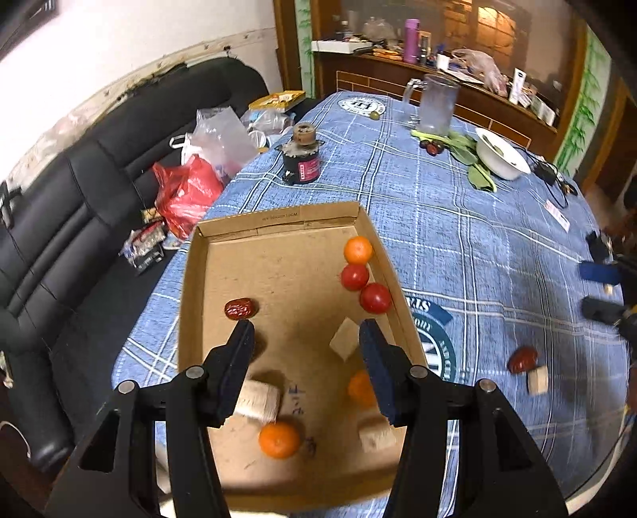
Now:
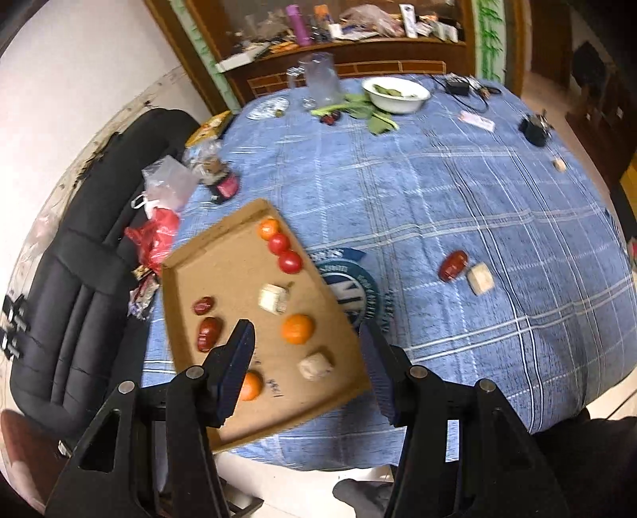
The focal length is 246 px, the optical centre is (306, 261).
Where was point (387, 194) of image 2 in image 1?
[481, 259]
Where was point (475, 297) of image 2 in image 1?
[527, 396]
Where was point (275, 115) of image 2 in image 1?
[370, 116]
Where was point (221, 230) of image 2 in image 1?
[290, 218]
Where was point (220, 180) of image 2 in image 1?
[305, 157]
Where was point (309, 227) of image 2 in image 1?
[398, 261]
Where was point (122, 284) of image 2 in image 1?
[126, 219]
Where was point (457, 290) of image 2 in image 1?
[517, 385]
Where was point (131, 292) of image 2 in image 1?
[133, 232]
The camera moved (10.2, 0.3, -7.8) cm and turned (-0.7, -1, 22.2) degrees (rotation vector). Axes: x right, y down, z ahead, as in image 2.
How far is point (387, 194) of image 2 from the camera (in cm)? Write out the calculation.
Same point in image 1: (481, 259)
Lens distortion: too large to triangulate
Estimated depth ≈ 34.7 cm
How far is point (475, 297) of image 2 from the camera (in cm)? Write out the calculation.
Same point in image 1: (527, 396)
Lens distortion: too large to triangulate
Estimated depth ≈ 23.8 cm
